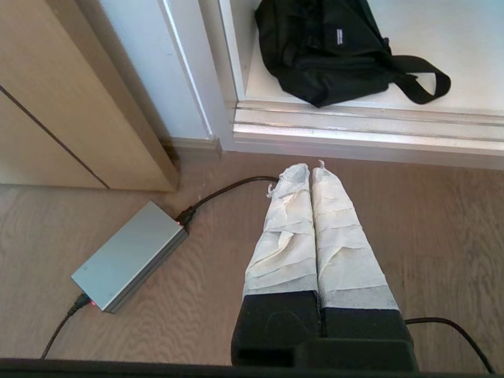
> Looking at the grey power brick, how wide is it? No need to be exact.
approximately 4 inches
> Check the length of the grey power brick. No need to be exact.
approximately 9 inches
